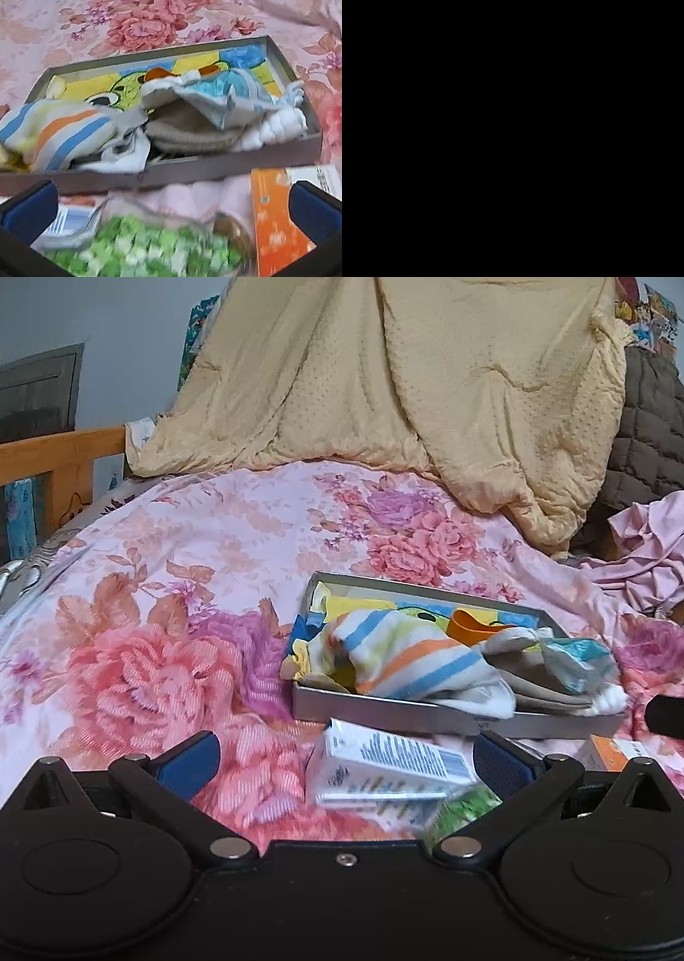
1. Looking at this photo, what's the depth of the beige cloth near column 194, row 136? Round it.
~32 cm
2. Depth of point column 70, row 16 minus depth of point column 73, row 64? Round it.
~13 cm
3. depth of point column 196, row 56
Round it.
~55 cm
4. Distance from camera: which is greater, point column 86, row 20 or point column 27, row 166?
point column 86, row 20
5. Which one is closer up, point column 81, row 25 or point column 70, row 244?
point column 70, row 244
6. For the log: distance between point column 86, row 20 and the beige cloth near column 194, row 136? Round it.
~46 cm
